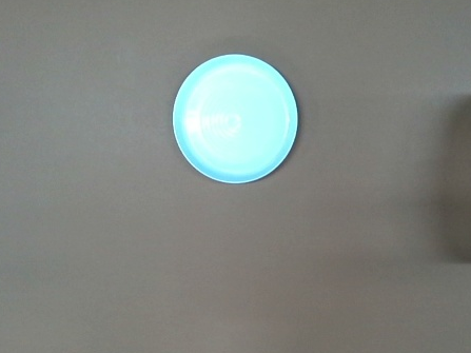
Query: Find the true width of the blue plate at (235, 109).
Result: 7.3 in
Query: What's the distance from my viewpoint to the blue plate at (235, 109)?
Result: 24.0 in
